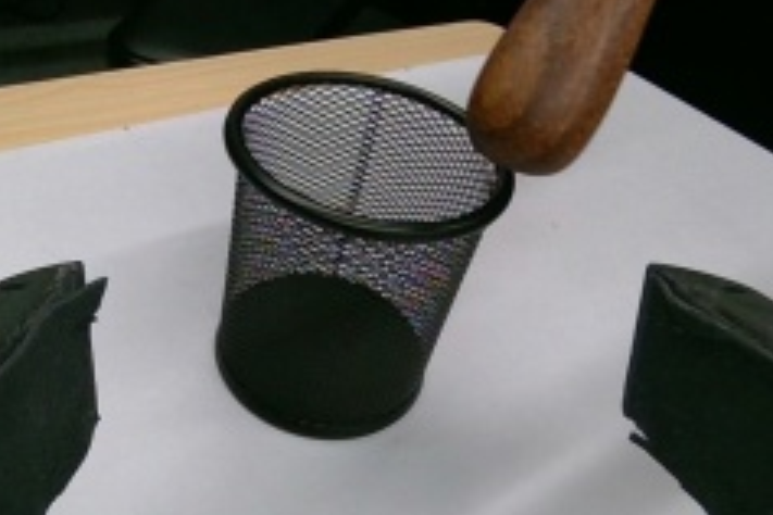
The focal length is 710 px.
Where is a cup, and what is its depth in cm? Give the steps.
Pixel: (370, 197)
Opposite edges: (356, 436), (372, 75)
Apparent size = √((372 - 356)² + (436 - 75)²) = 361 px
Physical size ≈ 12.9 cm
Distance from the camera = focal length × physical size / apparent size = 710 × 12.9 / 361 = 25.4 cm
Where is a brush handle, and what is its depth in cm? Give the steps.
Pixel: (559, 60)
Opposite edges: (526, 4), (631, 57)
Apparent size = √((631 - 526)² + (57 - 4)²) = 118 px
Physical size ≈ 2.7 cm
Distance from the camera = focal length × physical size / apparent size = 710 × 2.7 / 118 = 16.2 cm
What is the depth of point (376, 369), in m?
0.24
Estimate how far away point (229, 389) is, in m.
0.26
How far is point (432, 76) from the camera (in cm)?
47.9
